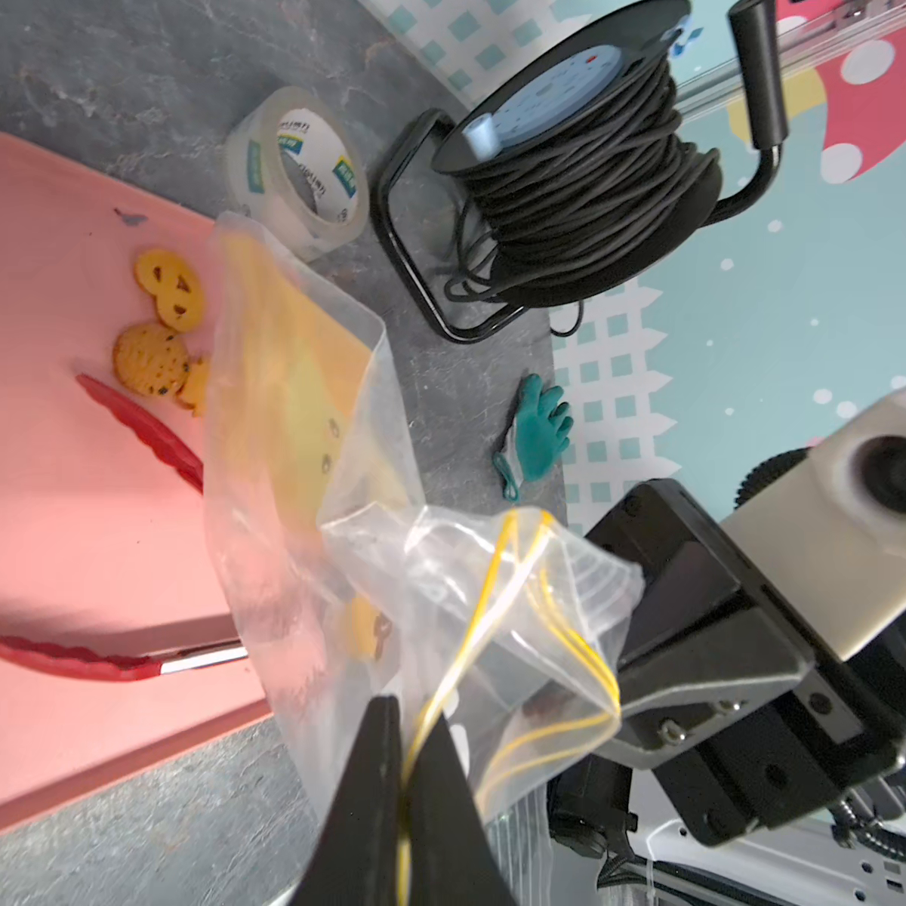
Prompt: If a marble started at the pink tray at <54, 526> and rolled straight toward the right edge of the photo, would it cross the photo's centre line?
Response: Yes.

Prompt: To keep the tape roll in the shot while discarding one half, right or left, which half goes?
Response: Right.

Prompt: Is nudging the tape roll to the right in the camera frame the way to close the gap between it and the gripper?
Response: Yes.

